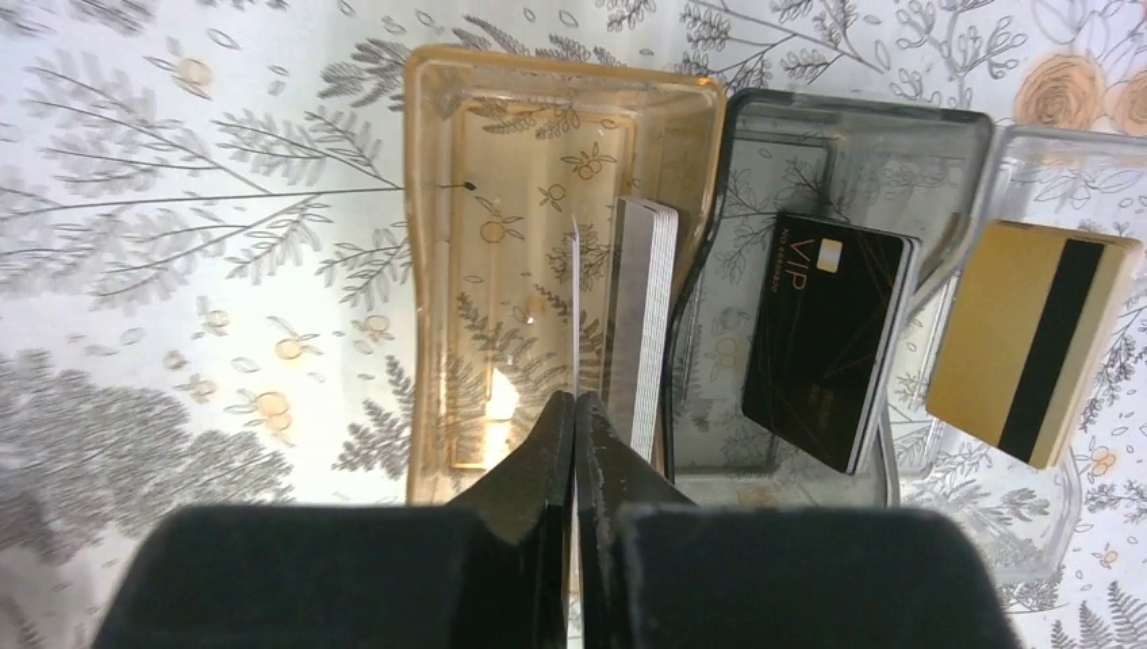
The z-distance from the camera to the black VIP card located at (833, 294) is 8.2 in.
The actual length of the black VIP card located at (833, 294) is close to 3.3 in.
